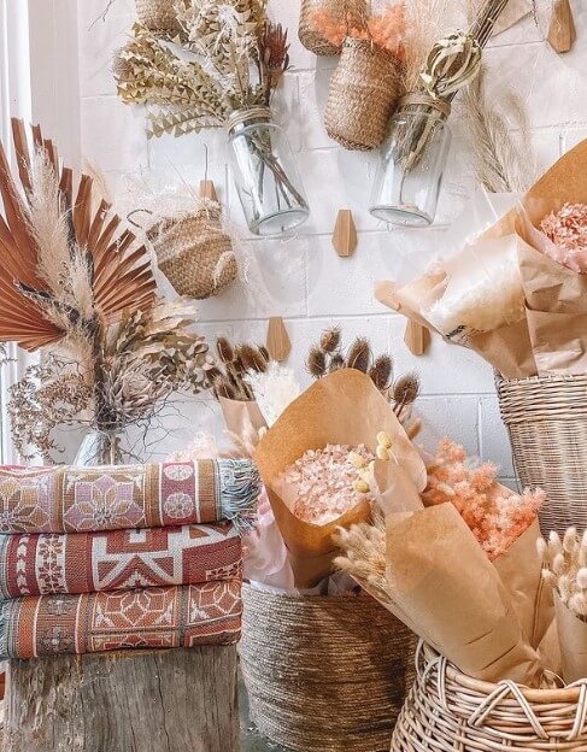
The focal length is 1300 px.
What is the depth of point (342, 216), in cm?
233.3
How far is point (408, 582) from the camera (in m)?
1.638
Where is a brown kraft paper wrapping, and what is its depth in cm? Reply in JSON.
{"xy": [315, 429], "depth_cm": 191.5}
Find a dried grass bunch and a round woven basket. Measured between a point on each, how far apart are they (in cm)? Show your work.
Dried grass bunch: pixel (369, 366), depth: about 212.0 cm
Round woven basket: pixel (362, 95), depth: about 218.2 cm
Gap in the image plane: about 45.5 cm
Depth gap = 218.2 - 212.0 = 6.2 cm
Total distance = sqrt(gap in the image plane^2 + depth gap^2) = sqrt(45.5^2 + 6.2^2) = 45.9 cm
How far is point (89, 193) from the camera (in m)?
2.184
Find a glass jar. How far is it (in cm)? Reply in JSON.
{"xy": [412, 163], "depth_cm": 220.0}
